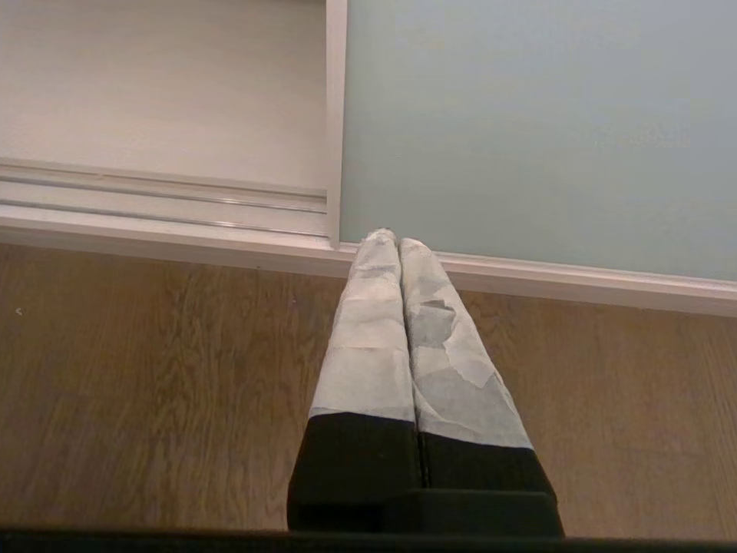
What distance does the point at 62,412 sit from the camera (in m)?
0.667

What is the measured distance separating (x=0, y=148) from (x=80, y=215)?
18.8cm

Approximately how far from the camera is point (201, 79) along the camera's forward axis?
2.774ft

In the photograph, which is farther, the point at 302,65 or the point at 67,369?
the point at 302,65

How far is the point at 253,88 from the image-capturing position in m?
0.849

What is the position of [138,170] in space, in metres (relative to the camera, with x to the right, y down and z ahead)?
(-0.363, -0.168, 0.760)

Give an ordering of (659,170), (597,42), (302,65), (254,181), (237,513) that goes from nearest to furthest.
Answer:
(597,42) → (659,170) → (237,513) → (254,181) → (302,65)

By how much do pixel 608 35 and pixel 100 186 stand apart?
70.3 cm

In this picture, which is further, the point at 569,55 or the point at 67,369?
the point at 67,369

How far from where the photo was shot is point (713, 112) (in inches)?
18.59

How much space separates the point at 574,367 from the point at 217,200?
2.013 feet

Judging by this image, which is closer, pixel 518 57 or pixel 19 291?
pixel 518 57

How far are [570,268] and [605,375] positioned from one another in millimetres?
186

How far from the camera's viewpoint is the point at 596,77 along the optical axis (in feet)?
1.434

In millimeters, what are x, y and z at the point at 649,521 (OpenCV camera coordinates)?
(395, 347, 703)

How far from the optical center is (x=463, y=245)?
2.308ft

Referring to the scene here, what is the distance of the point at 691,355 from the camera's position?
815 millimetres

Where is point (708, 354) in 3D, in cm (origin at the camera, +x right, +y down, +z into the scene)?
(55.7, 12.8, 82.1)

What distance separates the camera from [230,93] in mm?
839

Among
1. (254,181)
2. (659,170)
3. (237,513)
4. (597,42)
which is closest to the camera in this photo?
(597,42)

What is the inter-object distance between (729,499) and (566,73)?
684 mm

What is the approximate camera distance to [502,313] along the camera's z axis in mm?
801

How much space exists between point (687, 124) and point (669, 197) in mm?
121
